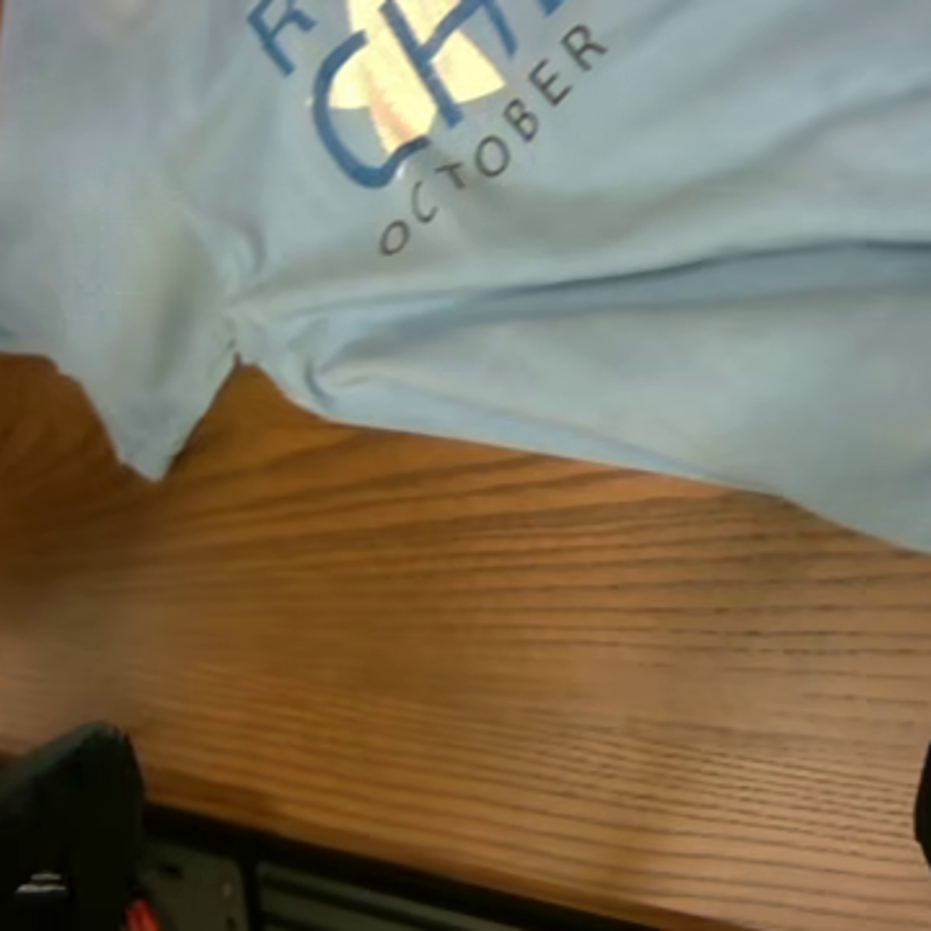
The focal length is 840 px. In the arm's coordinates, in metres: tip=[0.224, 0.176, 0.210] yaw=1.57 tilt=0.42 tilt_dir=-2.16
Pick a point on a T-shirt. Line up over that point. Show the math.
T-shirt: at (893, 259)
Where the gripper would land: (738, 458)
Error right in the image ~ 0.043 m
Error up in the image ~ 0.064 m
Image right, in the arm's axes = (cos(yaw), sin(yaw)) = (cos(1.57), sin(1.57)) = (0.001, 1.000)
Image up, in the arm's axes = (-sin(yaw), cos(yaw)) = (-1.000, 0.001)
Move = error right * image right + error up * image up = 0.043 * (0.001, 1.000) + 0.064 * (-1.000, 0.001) = (-0.064, 0.043) m
Target = tip + move = (0.224, 0.176) + (-0.064, 0.043) = (0.160, 0.219) m
Distance to move = sqrt((-0.064)**2 + 0.043**2) = 0.077 m
Lined up before the move (within 0.02 m)? 0.077 >= 0.02, so no
